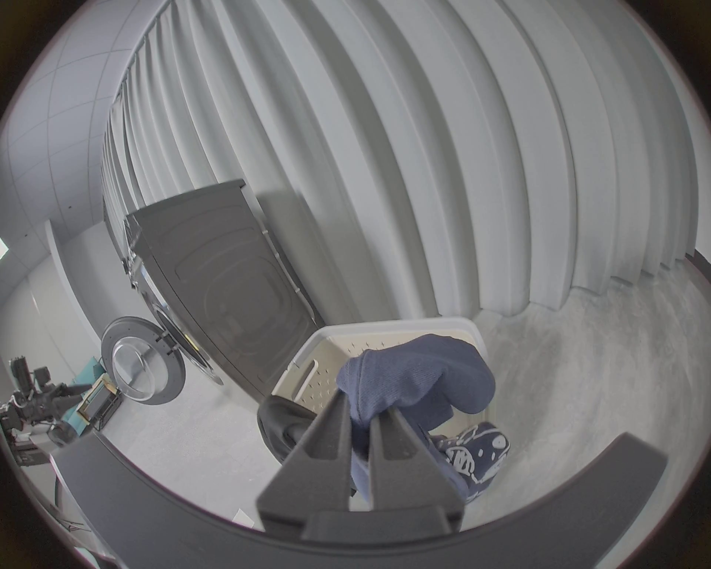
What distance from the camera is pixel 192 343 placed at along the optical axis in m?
0.404

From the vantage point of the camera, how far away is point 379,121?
498 mm

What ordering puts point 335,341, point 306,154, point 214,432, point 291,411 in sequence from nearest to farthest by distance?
point 291,411 → point 335,341 → point 306,154 → point 214,432

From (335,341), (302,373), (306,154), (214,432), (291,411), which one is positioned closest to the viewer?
(291,411)

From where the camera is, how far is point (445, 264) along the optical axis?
25.34 inches

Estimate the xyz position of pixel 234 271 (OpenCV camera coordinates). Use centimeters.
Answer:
(-36.1, -3.6, 51.1)

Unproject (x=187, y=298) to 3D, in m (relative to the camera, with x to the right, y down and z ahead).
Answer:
(-0.419, 0.037, 0.379)

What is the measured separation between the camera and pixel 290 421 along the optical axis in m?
0.270

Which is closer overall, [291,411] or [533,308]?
[291,411]

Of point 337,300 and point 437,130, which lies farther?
point 337,300

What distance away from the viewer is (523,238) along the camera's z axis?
509 mm

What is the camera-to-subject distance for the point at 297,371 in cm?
40.5

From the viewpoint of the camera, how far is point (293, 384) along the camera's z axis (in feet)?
1.257

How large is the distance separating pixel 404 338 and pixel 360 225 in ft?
1.623

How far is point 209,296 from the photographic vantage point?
432mm

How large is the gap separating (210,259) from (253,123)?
60.0cm

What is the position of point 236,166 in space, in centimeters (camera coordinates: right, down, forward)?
(-55.2, -54.2, 71.2)

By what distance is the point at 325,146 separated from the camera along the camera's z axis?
601mm

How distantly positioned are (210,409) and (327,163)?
1.394 m

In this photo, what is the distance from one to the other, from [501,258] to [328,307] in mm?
750

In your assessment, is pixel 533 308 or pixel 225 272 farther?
pixel 533 308

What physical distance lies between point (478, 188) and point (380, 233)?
362 mm

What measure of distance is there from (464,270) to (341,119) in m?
0.646
